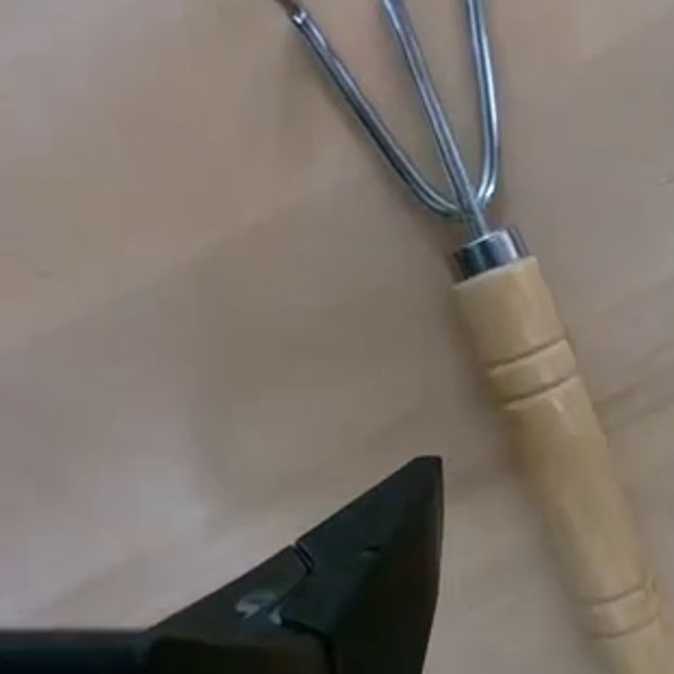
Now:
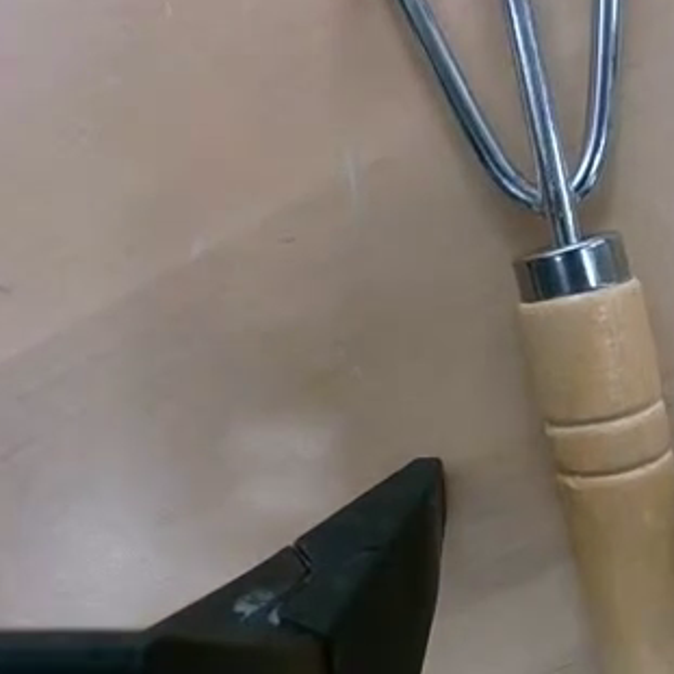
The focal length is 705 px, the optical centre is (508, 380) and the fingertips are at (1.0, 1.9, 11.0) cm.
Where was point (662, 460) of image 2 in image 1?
[571, 381]
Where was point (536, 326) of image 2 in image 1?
[466, 298]
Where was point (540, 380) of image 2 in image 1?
[475, 337]
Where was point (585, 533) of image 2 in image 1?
[525, 449]
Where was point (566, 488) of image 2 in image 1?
[508, 413]
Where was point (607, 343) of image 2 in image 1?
[520, 301]
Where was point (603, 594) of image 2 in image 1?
[546, 496]
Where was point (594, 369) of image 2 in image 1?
[514, 321]
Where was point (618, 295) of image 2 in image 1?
[522, 267]
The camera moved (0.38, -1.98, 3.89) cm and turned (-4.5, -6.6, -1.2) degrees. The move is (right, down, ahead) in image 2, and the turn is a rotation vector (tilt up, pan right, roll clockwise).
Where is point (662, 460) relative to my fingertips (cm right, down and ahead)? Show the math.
Same point in image 1: (571, 381)
Lens distortion: small
Without the rotation = (571, 381) rotated by (4.5, 6.6, 1.2) degrees = (655, 327)
Disparity in y = 327 - 460 = -133 px
Pixels from centre = 327 - 380 = -53 px
Depth = (focal length × move down - pixels from centre × move ahead) / disparity = (705 × (-1.98) - (-53) × 3.89) / (-133) = (-1395.9 - (-206.17)) / (-133) = -1189.73 / (-133) = 8.9 cm
Right of the camera = (x - centre x) × depth / focal length = (662 - 508) × 8.9 / 705 = 1.9 cm
Down from the camera = (y - centre y) × depth / focal length = (460 - 380) × 8.9 / 705 = 1.0 cm
Offset = (right, down, depth) - fingertips = (1.9, 1.0, 8.9) - (1.0, 1.9, 11.0) = (0.9, -0.9, -2.1) cm
Between the fingers? maybe
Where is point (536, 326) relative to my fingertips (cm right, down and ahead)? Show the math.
Same point in image 1: (466, 298)
Lens distortion: small
Without the rotation = (466, 298) rotated by (4.5, 6.6, 1.2) degrees = (550, 241)
Disparity in y = 241 - 326 = -85 px
Pixels from centre = 241 - 380 = -139 px
Depth = (focal length × move down - pixels from centre × move ahead) / disparity = (705 × (-1.98) - (-139) × 3.89) / (-85) = (-1395.9 - (-540.71)) / (-85) = -855.19 / (-85) = 10.1 cm
Right of the camera = (x - centre x) × depth / focal length = (536 - 508) × 10.1 / 705 = 0.4 cm
Down from the camera = (y - centre y) × depth / focal length = (326 - 380) × 10.1 / 705 = -0.8 cm
Offset = (right, down, depth) - fingertips = (0.4, -0.8, 10.1) - (1.0, 1.9, 11.0) = (-0.6, -2.7, -0.9) cm
Between the fingers? no
